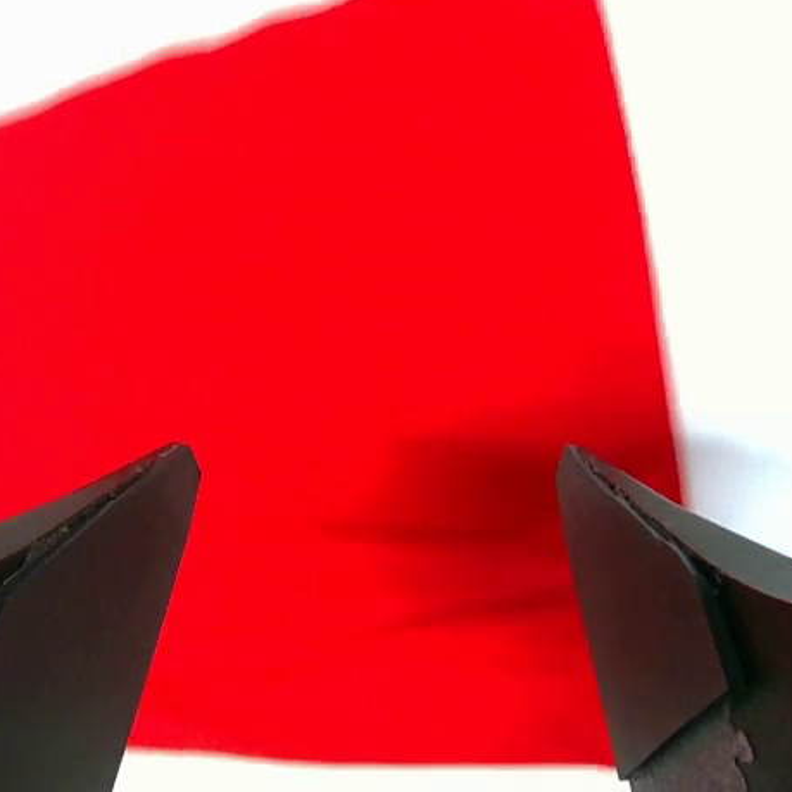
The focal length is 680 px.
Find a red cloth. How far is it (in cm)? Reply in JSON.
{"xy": [328, 249], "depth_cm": 27.4}
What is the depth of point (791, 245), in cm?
22.6
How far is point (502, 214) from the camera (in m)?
0.252
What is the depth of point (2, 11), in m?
0.298
